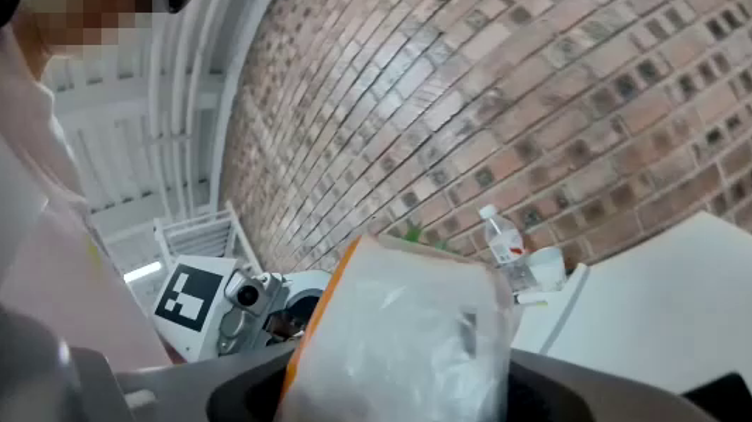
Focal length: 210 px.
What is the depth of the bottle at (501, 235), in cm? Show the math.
Actual size ≈ 12.7 cm
Edges: (487, 206), (514, 260)
Apparent size = √((514 − 487)² + (260 − 206)²) = 60 px
Distance = focal length × actual size / apparent size = 210 × 12.7 / 60 = 44.5 cm
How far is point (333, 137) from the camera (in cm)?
66.9
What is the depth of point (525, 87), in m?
0.34
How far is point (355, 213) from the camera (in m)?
0.72
